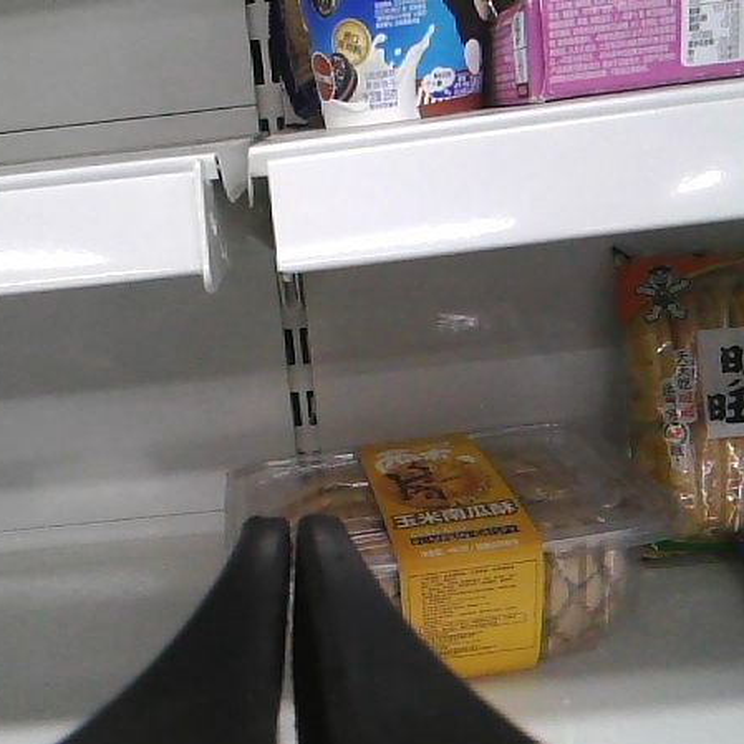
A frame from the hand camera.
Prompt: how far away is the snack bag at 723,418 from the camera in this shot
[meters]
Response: 0.514 meters.

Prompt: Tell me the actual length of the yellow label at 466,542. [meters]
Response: It's 0.144 meters long.

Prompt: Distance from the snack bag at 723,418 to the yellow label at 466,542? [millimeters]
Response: Looks like 216 millimeters.

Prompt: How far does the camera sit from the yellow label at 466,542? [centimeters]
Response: 40.9 centimeters from the camera.

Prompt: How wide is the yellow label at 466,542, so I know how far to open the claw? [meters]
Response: I'd estimate 0.071 meters.

